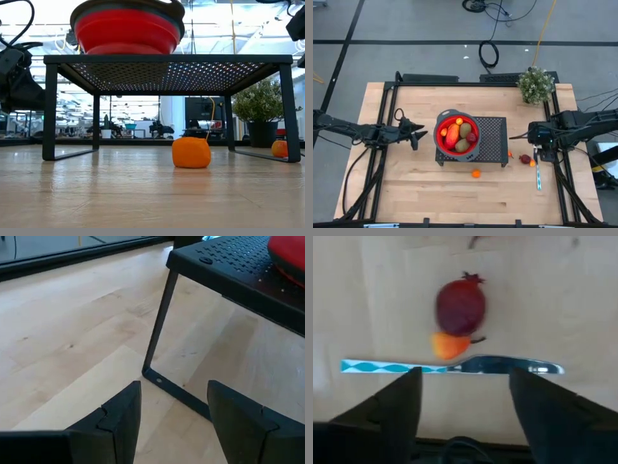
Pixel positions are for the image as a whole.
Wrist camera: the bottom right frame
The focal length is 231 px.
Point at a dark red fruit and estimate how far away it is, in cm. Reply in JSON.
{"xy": [461, 308], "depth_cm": 18.3}
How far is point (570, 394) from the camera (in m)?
0.074
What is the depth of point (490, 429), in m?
0.233
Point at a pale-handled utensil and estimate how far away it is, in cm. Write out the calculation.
Pixel: (449, 367)
Edge pixels: (340, 364), (558, 364)
Apparent span = 558 − 340 = 218 px
Real span ≈ 22.4 cm
Depth = focal length × real span / apparent span = 231 × 22.4 / 218 = 23.7 cm
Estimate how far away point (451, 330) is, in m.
0.190
